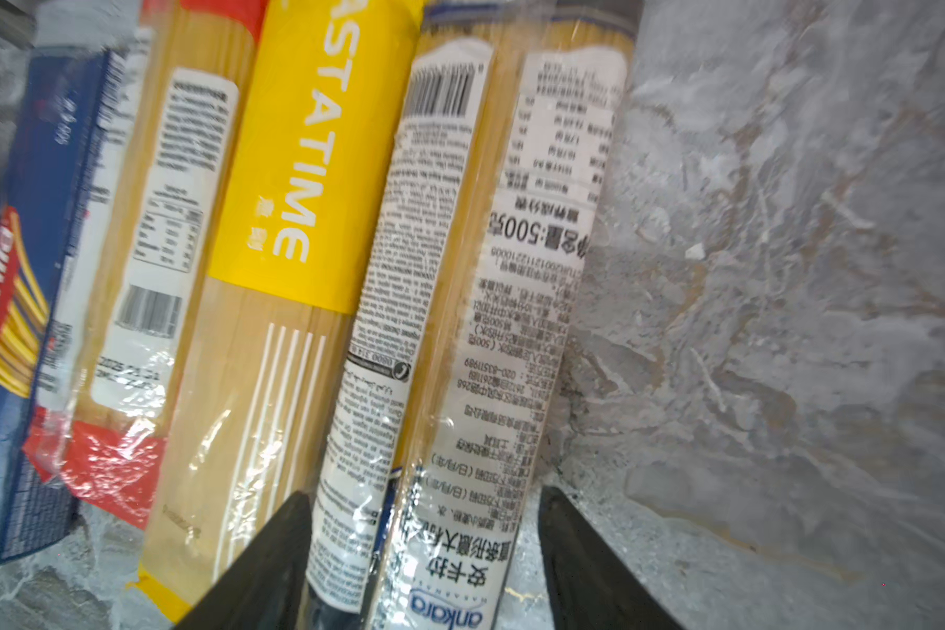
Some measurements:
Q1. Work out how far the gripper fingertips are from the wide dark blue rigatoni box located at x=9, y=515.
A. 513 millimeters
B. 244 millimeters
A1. B.

